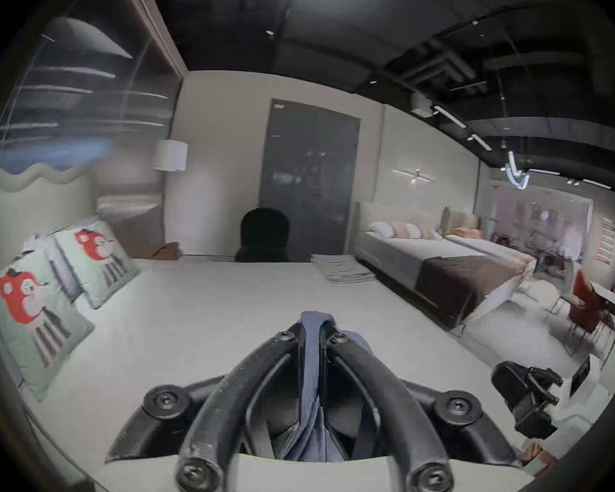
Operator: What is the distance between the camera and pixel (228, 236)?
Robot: Estimated at 102.1 inches.
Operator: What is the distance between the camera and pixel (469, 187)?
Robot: Estimated at 151.9 inches.
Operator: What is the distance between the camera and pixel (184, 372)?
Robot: Estimated at 15.6 inches.
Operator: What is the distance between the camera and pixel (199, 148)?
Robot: Estimated at 85.0 inches.
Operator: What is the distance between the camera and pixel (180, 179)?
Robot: Estimated at 85.4 inches.
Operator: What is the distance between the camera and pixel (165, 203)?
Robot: Estimated at 85.6 inches.
